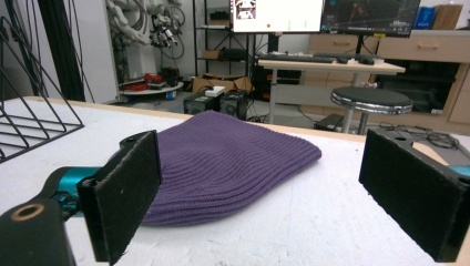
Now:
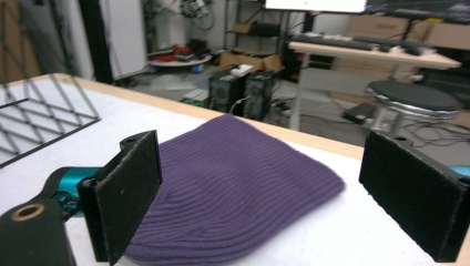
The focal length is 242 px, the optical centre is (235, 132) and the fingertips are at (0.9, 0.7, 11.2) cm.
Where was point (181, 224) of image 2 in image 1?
[179, 189]
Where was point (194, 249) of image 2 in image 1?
[195, 202]
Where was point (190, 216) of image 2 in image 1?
[186, 183]
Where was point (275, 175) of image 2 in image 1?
[259, 149]
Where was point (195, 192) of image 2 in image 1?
[188, 165]
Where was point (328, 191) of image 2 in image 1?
[307, 156]
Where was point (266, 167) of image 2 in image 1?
[250, 144]
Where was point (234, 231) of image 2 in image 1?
[229, 187]
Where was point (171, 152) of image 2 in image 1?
[160, 141]
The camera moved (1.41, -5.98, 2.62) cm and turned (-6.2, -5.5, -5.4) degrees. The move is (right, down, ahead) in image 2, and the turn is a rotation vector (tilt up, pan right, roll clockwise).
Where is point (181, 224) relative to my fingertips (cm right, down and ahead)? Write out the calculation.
Match in image 1: (179, 189)
Lens distortion: small
With the camera's turn undone = (179, 189) rotated by (6.2, 5.5, 5.4) degrees = (200, 157)
Disparity in y = 157 - 224 = -67 px
Pixels from centre = 157 - 132 = 25 px
Depth = (focal length * move down - pixels from centre * move ahead) / disparity = (242 * (-5.98) - 25 * 2.62) / (-67) = (-1447.16 - 65.5) / (-67) = -1512.66 / (-67) = 22.6 cm
Right of the camera = (x - centre x) * depth / focal length = (181 - 235) * 22.6 / 242 = -5.0 cm
Down from the camera = (y - centre y) * depth / focal length = (224 - 132) * 22.6 / 242 = 8.6 cm
From the fingertips = (right, down, depth) - fingertips = (-5.0, 8.6, 22.6) - (0.9, 0.7, 11.2) = (-5.9, 7.9, 11.4) cm
Would the fingertips close on that exact spot? no
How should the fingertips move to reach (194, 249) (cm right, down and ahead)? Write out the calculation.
Match in image 1: (195, 202)
Lens distortion: small
With the camera's turn undone = (195, 202) rotated by (6.2, 5.5, 5.4) degrees = (214, 171)
Disparity in y = 171 - 249 = -78 px
Pixels from centre = 171 - 132 = 39 px
Depth = (focal length * move down - pixels from centre * move ahead) / disparity = (242 * (-5.98) - 39 * 2.62) / (-78) = (-1447.16 - 102.18) / (-78) = -1549.34 / (-78) = 19.9 cm
Right of the camera ~ -3.4 cm
Down from the camera ~ 9.8 cm
From the fingertips = (right, down, depth) - fingertips = (-3.4, 9.8, 19.9) - (0.9, 0.7, 11.2) = (-4.3, 9.1, 8.7) cm
Would the fingertips close on that exact spot? no
